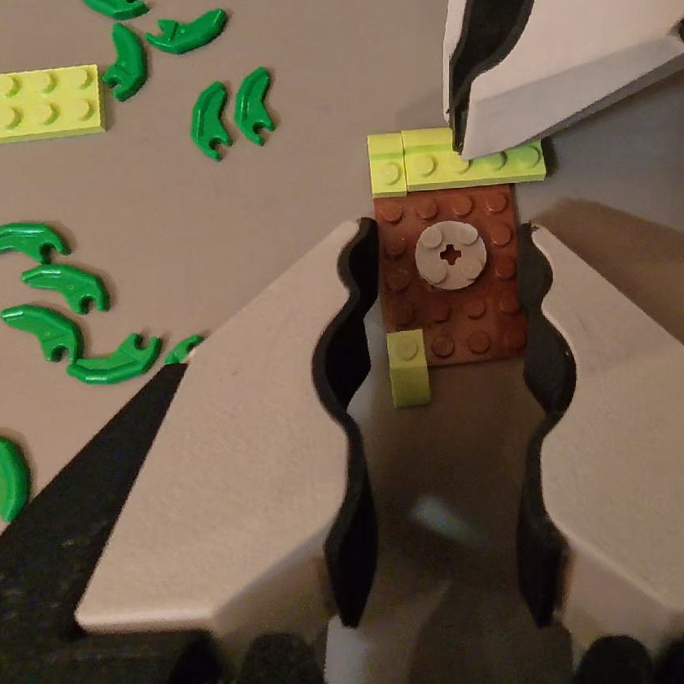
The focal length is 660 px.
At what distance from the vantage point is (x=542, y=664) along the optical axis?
0.13m

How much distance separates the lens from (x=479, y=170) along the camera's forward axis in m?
0.15

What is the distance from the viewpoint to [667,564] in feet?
0.21

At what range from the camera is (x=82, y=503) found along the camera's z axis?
8.2 centimetres

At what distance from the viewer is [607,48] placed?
0.09m

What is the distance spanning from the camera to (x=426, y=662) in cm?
13.7

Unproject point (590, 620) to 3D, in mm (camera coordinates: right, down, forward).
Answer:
(28, 30, 70)

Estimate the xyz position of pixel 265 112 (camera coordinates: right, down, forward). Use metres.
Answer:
(-0.016, -0.055, 0.158)

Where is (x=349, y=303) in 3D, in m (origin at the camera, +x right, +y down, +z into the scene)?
(0.003, -0.007, 0.108)

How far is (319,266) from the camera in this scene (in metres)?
0.12

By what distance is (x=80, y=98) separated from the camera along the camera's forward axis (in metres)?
0.16

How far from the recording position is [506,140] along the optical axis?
0.13 m
